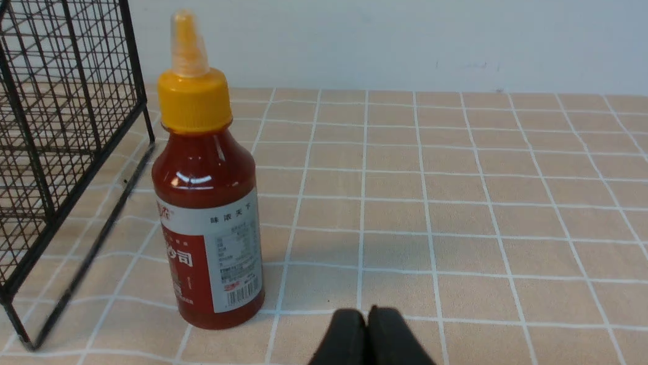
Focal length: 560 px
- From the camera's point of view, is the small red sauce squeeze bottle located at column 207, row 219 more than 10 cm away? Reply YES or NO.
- YES
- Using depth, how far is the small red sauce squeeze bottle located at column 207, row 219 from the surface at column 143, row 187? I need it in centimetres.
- About 17.9 cm
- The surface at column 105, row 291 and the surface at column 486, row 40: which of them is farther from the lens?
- The surface at column 486, row 40
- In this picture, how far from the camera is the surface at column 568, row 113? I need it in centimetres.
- About 54.2 cm
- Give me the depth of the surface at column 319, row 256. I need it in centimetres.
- About 36.1 cm
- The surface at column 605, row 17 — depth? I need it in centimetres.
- About 53.1 cm
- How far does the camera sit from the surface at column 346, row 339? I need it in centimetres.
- About 9.9 cm
